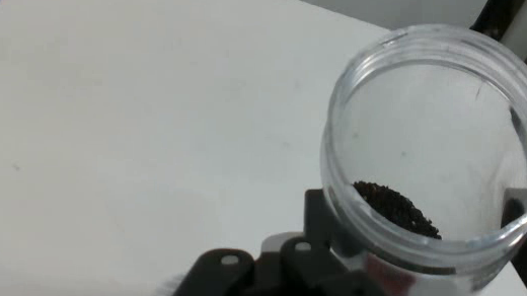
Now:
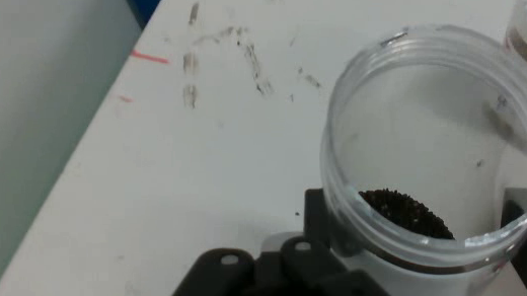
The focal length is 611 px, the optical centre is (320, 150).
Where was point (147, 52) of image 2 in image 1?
out of view
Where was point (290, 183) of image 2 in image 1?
out of view
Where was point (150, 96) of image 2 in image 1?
out of view
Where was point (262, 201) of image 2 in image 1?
out of view
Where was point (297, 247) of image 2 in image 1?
on the gripper
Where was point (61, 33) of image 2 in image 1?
out of view
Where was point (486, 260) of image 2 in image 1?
moved
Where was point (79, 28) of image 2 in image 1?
out of view
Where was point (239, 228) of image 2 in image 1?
out of view
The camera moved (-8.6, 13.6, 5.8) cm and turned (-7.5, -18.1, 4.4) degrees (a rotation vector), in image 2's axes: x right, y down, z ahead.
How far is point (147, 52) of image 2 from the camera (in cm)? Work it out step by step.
In image 1: out of view, so can't triangulate
Depth ≈ 48.2 cm
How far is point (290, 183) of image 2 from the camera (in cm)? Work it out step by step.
In image 1: out of view, so can't triangulate
Depth ≈ 41.5 cm
